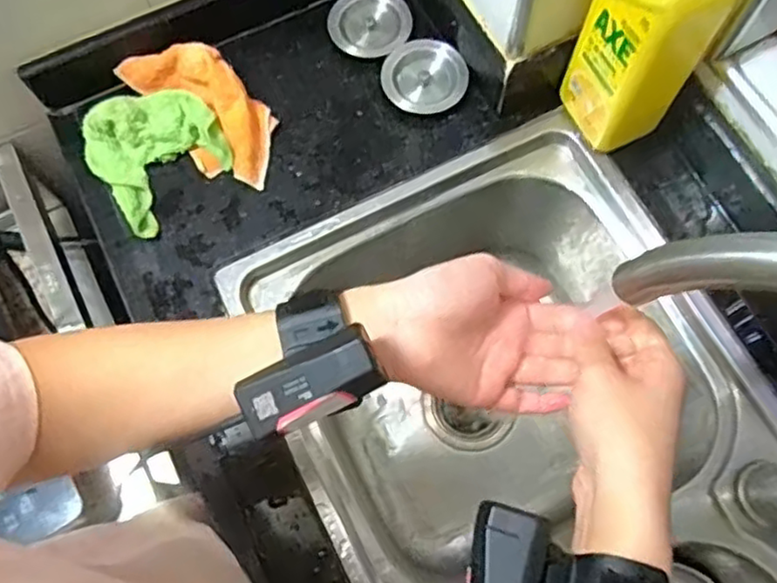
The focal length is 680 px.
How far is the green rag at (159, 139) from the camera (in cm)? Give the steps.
Edge pixels: (83, 117), (160, 230)
Real size: about 13.1 cm
Apparent size = sqrt((160 - 83)^2 + (230 - 117)^2) = 137 px
Distance from the camera = focal length * real size / apparent size = 680 * 13.1 / 137 = 65.0 cm
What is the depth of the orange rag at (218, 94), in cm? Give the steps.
Edge pixels: (143, 55), (262, 191)
Real size: about 17.4 cm
Apparent size = sqrt((262 - 143)^2 + (191 - 55)^2) = 181 px
Distance from the camera = focal length * real size / apparent size = 680 * 17.4 / 181 = 65.4 cm
